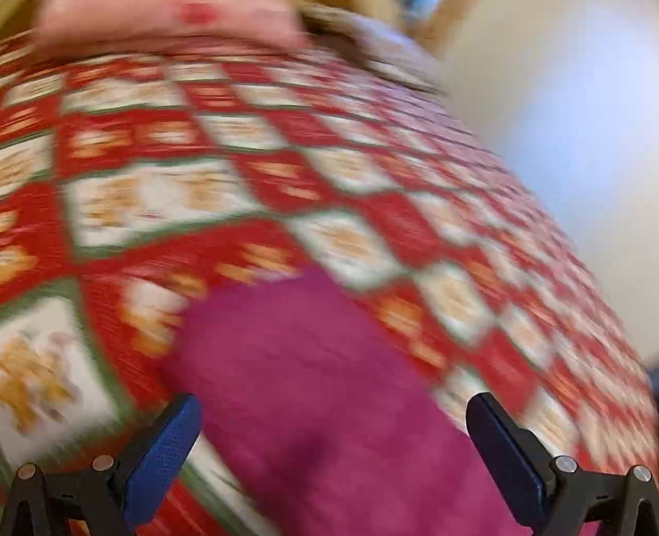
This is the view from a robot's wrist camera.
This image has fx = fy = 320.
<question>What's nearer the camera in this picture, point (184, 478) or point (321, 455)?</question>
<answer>point (184, 478)</answer>
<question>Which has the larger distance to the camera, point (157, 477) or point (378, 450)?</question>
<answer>point (378, 450)</answer>
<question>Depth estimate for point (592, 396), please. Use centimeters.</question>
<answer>33.2</answer>
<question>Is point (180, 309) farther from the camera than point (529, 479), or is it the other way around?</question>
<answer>point (180, 309)</answer>
